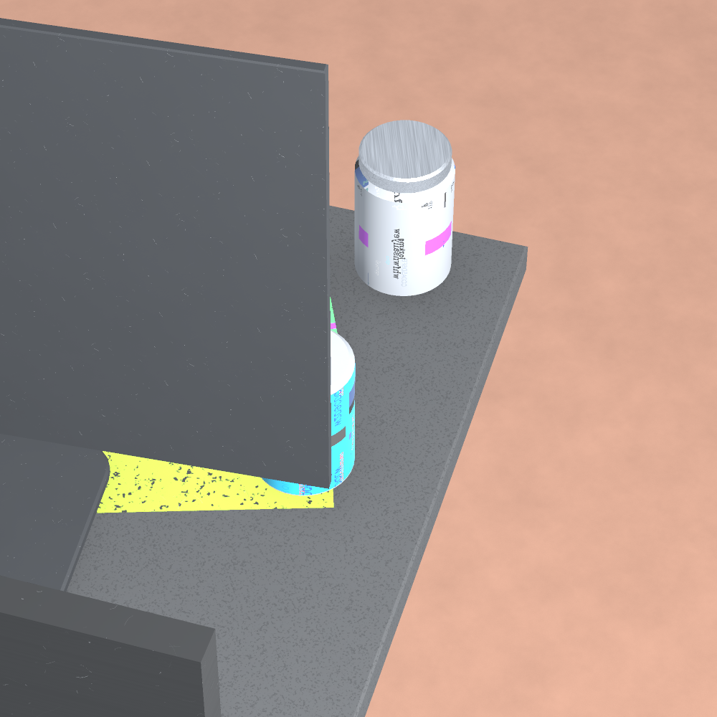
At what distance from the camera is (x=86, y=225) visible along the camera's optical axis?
144.4 cm

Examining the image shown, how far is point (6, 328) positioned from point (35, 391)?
5.8cm

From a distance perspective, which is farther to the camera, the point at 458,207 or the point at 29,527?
the point at 458,207

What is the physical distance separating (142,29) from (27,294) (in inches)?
66.87

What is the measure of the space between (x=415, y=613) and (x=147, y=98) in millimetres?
1212

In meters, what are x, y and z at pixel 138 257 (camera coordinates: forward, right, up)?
(1.454, -0.135, 0.062)

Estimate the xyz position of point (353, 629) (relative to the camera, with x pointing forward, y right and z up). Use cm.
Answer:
(163.2, -0.4, -18.7)

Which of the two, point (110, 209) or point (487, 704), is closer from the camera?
point (110, 209)

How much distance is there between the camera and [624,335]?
2761mm

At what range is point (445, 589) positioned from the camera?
2503 millimetres

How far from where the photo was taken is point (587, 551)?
2539 mm

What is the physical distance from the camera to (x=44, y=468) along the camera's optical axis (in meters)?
1.718

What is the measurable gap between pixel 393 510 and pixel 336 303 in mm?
214

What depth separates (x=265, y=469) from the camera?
5.166ft

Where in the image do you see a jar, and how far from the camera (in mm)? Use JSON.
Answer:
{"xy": [404, 208], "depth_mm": 1780}

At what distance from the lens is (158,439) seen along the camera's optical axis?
1576mm

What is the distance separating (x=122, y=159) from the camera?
1397mm

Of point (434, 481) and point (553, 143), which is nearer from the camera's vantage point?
point (434, 481)
